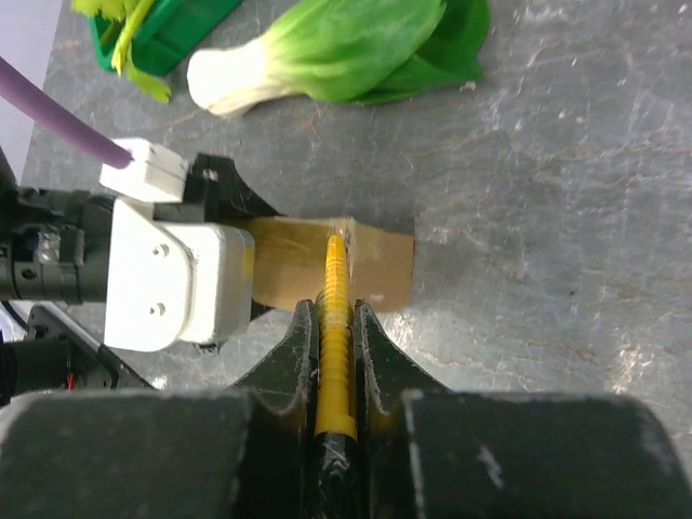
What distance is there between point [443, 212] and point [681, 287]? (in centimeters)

14.0

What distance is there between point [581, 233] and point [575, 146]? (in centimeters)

5.3

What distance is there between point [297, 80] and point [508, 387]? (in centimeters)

25.5

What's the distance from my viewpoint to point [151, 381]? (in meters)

0.438

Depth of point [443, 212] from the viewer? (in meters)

0.293

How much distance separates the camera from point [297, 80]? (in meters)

0.305

